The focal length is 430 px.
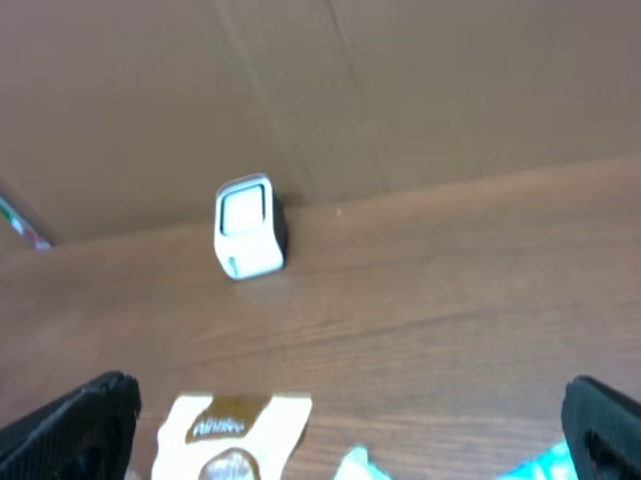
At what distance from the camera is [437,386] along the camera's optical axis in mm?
402

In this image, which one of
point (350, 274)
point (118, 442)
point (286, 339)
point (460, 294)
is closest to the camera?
point (118, 442)

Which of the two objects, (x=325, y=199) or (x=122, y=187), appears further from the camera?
(x=122, y=187)

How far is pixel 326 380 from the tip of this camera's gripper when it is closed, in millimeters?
376

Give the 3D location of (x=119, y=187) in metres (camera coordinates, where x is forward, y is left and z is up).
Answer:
(0.849, 0.376, 0.100)

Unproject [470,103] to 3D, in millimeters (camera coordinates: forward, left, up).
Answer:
(568, -203, 185)

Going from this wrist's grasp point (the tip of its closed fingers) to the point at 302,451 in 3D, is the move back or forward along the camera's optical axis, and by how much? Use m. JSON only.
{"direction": "forward", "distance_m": 0.308}

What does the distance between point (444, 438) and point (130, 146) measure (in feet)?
2.232

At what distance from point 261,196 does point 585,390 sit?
1.915 ft

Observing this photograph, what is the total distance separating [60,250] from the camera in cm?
96.6

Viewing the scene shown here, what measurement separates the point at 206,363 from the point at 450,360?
29.4 centimetres

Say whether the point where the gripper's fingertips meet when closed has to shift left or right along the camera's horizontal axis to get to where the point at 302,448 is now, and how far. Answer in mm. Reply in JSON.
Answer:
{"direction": "left", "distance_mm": 24}

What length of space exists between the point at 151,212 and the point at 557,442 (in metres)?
0.784

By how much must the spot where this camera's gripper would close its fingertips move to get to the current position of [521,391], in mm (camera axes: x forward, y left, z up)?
(272, -169, -99)

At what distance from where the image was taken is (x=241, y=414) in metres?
0.442

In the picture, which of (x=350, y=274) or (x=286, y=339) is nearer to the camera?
(x=286, y=339)

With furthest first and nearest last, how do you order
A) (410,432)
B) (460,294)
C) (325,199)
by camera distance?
(325,199), (460,294), (410,432)

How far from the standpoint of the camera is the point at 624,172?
0.524 metres

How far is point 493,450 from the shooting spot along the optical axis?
0.340m

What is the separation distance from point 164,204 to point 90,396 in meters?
0.814

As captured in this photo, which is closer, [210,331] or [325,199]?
[210,331]

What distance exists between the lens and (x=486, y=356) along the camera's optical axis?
0.405m

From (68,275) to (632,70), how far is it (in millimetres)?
966

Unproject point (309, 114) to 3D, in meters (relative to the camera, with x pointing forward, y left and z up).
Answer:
(0.641, 0.015, 0.186)

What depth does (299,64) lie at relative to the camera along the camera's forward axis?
59.4 cm

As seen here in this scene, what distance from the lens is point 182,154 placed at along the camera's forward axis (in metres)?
0.755

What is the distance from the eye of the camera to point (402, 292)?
1.669 ft
